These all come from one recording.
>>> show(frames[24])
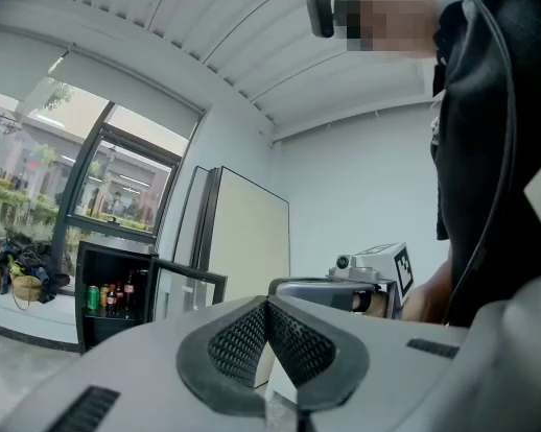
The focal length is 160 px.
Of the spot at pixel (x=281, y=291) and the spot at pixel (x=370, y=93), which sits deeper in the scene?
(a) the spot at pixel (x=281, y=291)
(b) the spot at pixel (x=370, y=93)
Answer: (b)
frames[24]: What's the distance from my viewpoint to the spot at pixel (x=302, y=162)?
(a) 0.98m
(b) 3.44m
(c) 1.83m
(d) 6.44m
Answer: (c)
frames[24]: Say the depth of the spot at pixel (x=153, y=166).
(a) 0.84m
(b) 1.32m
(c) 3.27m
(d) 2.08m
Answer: (b)
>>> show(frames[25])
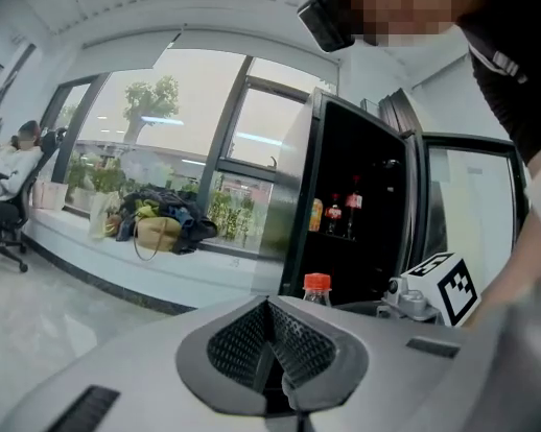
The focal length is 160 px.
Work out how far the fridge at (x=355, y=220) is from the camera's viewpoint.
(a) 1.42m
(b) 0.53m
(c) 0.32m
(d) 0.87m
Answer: (b)
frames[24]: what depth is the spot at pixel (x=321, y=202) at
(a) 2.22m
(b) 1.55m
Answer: (b)
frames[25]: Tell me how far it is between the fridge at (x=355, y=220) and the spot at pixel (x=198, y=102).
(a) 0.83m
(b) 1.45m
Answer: (b)
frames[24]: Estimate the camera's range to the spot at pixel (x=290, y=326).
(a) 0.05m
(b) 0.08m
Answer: (b)
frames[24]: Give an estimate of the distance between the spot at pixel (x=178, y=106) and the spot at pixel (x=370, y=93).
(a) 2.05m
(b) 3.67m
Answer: (a)
